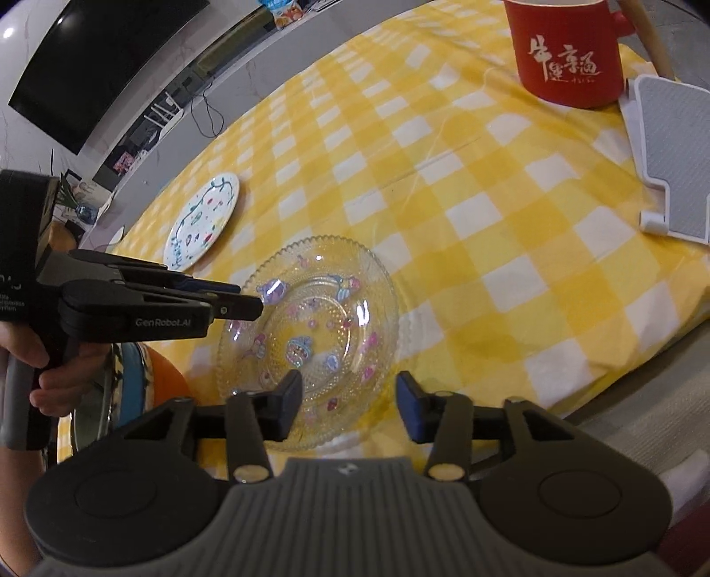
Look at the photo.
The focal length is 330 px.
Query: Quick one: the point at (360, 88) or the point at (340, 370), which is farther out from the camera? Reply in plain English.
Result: Looking at the point at (340, 370) and the point at (360, 88), the one further back is the point at (360, 88).
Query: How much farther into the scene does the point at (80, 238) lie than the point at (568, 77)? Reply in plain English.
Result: Relative to the camera, the point at (80, 238) is deeper than the point at (568, 77) by 178.7 centimetres.
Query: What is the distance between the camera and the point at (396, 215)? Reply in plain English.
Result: The point at (396, 215) is at a depth of 22.8 centimetres.
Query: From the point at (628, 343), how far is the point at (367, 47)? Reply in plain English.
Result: The point at (628, 343) and the point at (367, 47) sit about 49.0 centimetres from each other.
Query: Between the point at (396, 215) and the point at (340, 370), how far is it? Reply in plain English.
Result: The straight-line distance between the point at (340, 370) and the point at (396, 215) is 11.2 centimetres.
